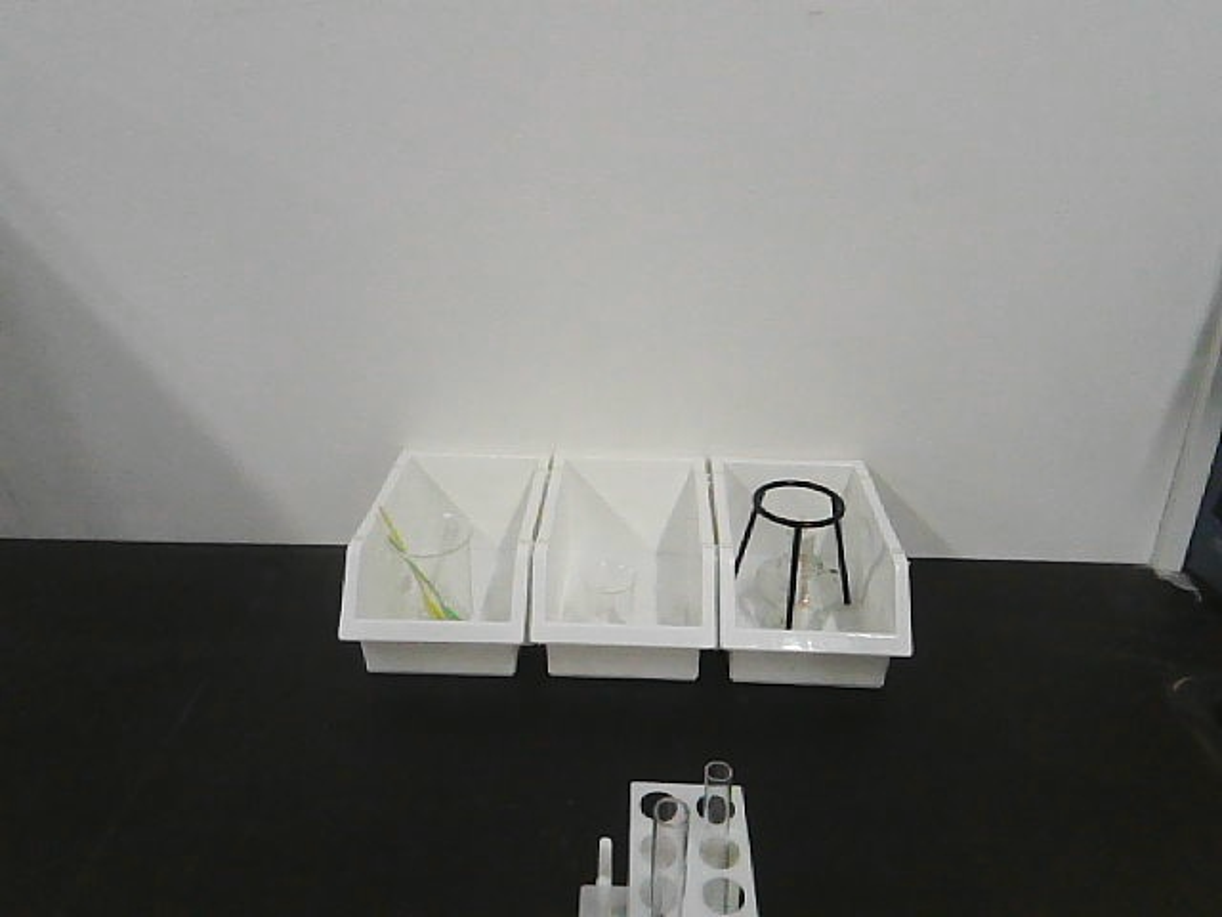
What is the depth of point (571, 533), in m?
0.98
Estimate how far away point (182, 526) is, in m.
1.02
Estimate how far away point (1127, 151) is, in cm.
81.7
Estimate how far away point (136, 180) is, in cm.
86.5
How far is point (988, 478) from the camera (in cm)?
96.0
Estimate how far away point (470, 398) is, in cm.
94.2
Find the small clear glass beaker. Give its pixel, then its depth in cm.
(610, 585), 92.8 cm
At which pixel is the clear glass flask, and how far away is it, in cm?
(818, 604), 88.8 cm
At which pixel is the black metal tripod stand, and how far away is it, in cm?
(821, 518), 95.2 cm
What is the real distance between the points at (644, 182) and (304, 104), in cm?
31.0
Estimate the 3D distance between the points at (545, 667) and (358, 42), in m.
0.56
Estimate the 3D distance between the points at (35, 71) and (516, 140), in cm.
42.6
